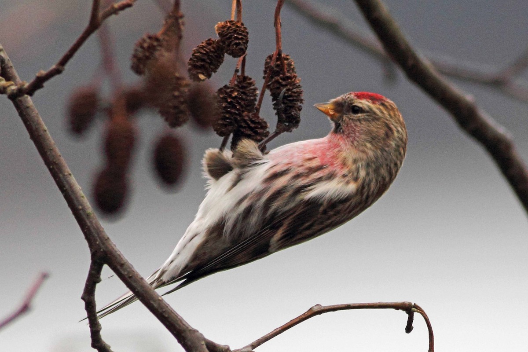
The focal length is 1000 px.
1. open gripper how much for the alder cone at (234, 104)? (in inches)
Approximately 0.5 inches.
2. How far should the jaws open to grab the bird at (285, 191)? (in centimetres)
About 4.2 centimetres across.
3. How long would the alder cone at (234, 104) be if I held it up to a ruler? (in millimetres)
20 millimetres end to end.
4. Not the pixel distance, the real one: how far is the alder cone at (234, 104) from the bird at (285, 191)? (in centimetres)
Best guess: 7.6 centimetres.
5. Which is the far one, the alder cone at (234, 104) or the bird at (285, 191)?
The bird is deeper.
